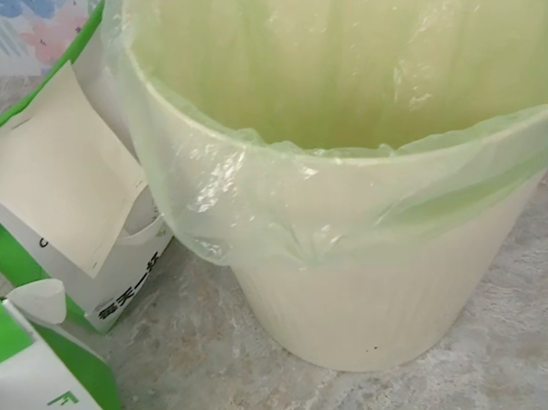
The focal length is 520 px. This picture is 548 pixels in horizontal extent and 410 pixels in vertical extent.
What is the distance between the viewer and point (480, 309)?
1.581 ft

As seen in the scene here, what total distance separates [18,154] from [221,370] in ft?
0.853

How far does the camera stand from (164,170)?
232mm

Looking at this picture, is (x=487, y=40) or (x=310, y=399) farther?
(x=310, y=399)

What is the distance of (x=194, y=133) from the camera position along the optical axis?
22.8 centimetres

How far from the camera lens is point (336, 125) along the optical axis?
46.3cm

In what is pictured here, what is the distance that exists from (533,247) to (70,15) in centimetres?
61.2

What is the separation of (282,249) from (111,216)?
231mm

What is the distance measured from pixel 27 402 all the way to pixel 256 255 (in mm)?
155

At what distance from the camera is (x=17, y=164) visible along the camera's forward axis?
315mm

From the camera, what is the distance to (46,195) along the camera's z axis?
0.335m

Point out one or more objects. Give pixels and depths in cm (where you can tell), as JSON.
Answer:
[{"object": "pale green liner", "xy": [335, 187], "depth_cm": 19.8}, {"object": "cream plastic bin", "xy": [375, 299], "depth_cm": 32.5}, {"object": "green-and-white paper bag", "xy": [115, 294], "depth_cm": 46.0}, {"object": "curled white slip", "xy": [41, 301]}]

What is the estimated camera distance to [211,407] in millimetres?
457

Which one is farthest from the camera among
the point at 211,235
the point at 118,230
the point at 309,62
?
the point at 309,62

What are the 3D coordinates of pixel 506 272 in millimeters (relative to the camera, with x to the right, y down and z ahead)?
(217, 60, 499)

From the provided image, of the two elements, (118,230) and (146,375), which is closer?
(118,230)

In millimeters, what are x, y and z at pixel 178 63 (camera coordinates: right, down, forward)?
(-64, -86, 335)

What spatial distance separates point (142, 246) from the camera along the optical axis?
0.453 m
